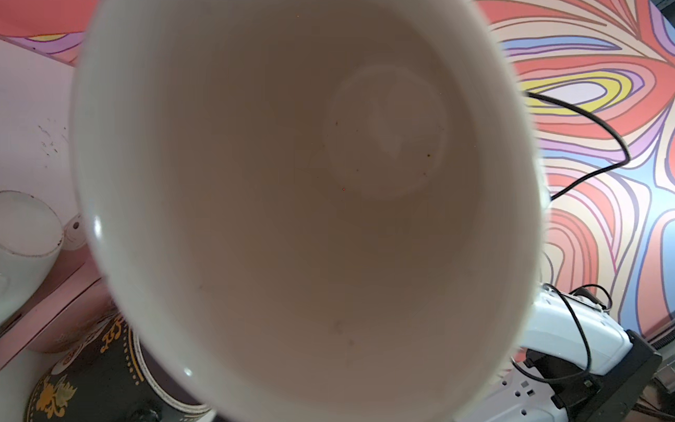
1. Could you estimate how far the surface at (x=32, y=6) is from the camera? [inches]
19.2 in
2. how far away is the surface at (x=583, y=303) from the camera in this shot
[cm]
38.7 cm
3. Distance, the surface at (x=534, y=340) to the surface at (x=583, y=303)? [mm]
84 mm
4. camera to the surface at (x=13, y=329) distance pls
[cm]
24.6 cm
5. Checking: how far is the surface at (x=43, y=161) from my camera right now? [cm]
41.7 cm
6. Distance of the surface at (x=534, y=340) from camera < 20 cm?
nope
